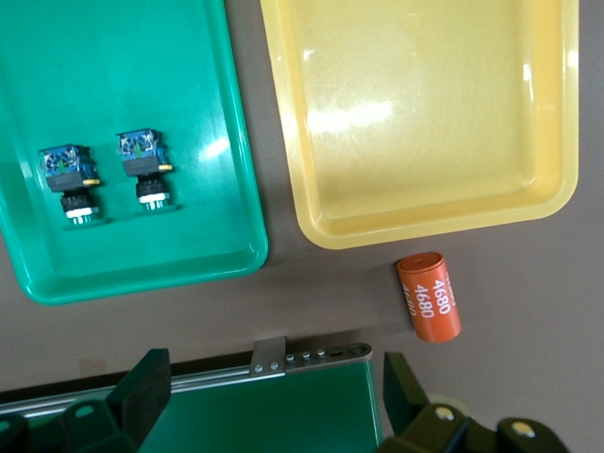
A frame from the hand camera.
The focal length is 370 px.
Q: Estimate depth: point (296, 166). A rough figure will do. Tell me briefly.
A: From the lens, point (296, 166) is about 33 centimeters away.
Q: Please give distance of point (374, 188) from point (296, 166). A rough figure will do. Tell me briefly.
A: Point (374, 188) and point (296, 166) sit about 8 centimeters from each other.
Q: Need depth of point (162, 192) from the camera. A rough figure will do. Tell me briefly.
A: Point (162, 192) sits 34 centimeters from the camera.
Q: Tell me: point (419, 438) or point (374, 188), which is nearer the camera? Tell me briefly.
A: From the camera's viewpoint, the closer of point (419, 438) and point (374, 188) is point (419, 438).
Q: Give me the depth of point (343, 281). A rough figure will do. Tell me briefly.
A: Point (343, 281) is at a depth of 38 centimeters.
